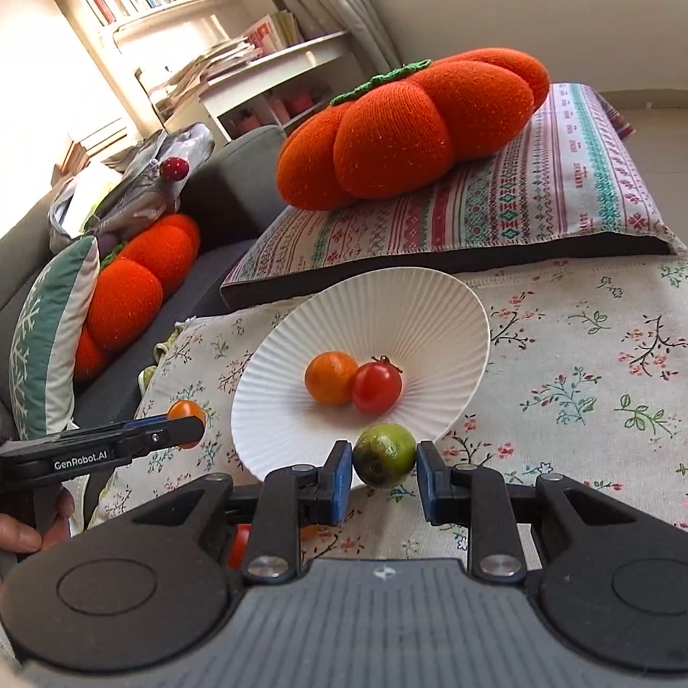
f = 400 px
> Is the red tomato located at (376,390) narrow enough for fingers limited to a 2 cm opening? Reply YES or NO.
NO.
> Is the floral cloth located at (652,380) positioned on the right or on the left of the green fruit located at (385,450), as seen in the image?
Right.
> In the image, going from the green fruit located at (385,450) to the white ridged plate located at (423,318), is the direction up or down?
Up.
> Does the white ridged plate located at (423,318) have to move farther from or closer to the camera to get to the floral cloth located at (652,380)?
Closer.
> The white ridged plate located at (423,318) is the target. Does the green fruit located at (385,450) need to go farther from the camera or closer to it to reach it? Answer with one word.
Farther.
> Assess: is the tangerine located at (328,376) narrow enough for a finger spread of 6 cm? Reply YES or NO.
YES.
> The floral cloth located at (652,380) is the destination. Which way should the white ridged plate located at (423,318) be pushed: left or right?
Right.
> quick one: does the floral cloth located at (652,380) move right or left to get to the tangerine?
Left.
